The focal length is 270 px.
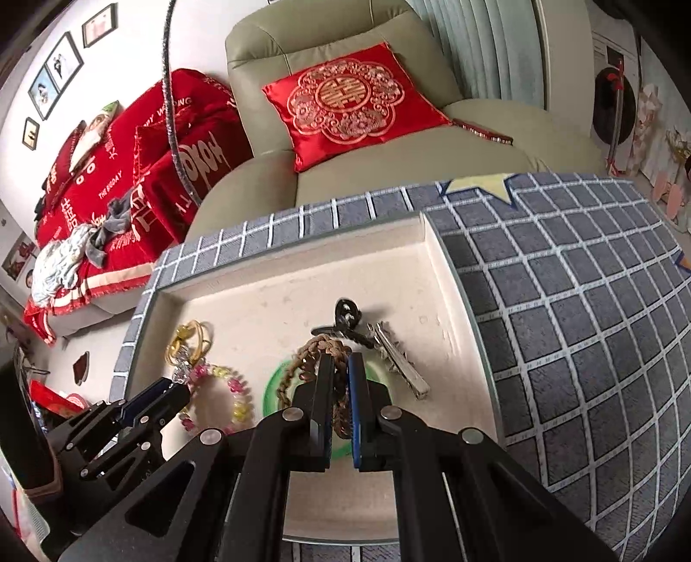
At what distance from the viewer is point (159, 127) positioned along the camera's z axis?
0.642 meters

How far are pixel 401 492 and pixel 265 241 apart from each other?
11.18 inches

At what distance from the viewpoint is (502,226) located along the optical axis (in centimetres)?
20.5

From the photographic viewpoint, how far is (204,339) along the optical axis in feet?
0.745

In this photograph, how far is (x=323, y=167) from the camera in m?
0.574

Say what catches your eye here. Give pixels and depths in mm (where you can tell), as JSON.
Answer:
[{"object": "braided brown rope bracelet", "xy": [322, 350]}, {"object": "silver clip", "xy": [400, 361], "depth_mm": 159}]

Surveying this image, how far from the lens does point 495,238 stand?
200mm

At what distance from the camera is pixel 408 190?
10.57 inches

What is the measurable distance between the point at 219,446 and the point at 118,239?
1.191 meters

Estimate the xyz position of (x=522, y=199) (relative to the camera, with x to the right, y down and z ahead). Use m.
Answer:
(0.192, -0.100, 0.215)

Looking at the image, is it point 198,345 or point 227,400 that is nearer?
point 227,400

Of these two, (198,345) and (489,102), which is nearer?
(198,345)

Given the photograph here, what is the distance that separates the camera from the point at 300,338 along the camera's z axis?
19.8cm

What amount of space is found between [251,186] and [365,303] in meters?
0.467

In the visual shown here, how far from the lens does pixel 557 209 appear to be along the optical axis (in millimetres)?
194

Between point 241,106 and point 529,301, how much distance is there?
100.9 centimetres

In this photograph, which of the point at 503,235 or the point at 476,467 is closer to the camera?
the point at 476,467

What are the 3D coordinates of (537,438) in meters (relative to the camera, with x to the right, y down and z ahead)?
(0.121, 0.087, 0.109)
